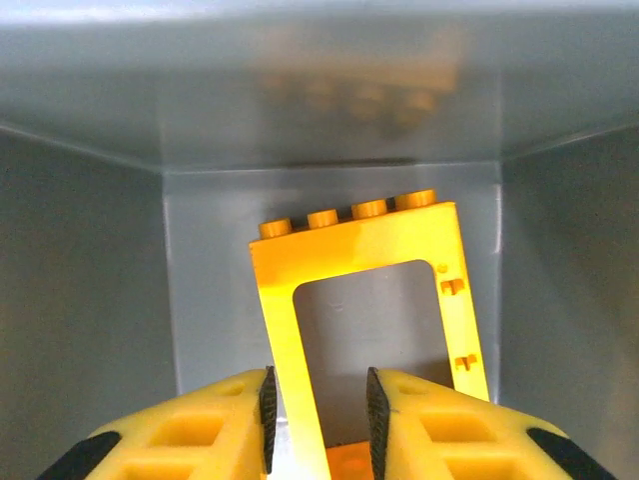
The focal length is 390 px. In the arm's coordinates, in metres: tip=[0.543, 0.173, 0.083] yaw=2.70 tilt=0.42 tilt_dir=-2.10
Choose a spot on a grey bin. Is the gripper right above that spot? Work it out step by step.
Grey bin: at (101, 260)
Spot straight below the gripper: (314, 329)
Gap right in the picture ≈ -0.061 m
Gap up in the picture ≈ 0.030 m
Picture right, in the arm's axes = (cos(yaw), sin(yaw)) = (cos(2.70), sin(2.70)) = (-0.904, 0.427)
Picture up, in the arm's axes = (-sin(yaw), cos(yaw)) = (-0.427, -0.904)
Move = gap right * picture right + gap up * picture up = -0.061 * (-0.904, 0.427) + 0.030 * (-0.427, -0.904) = (0.042, -0.053) m
Target = tip + move = (0.543, 0.173) + (0.042, -0.053) = (0.585, 0.120) m
Length of the move = sqrt(0.042^2 + (-0.053)^2) = 0.068 m
Lined up (within 0.02 m)? 0.068 >= 0.02, so no
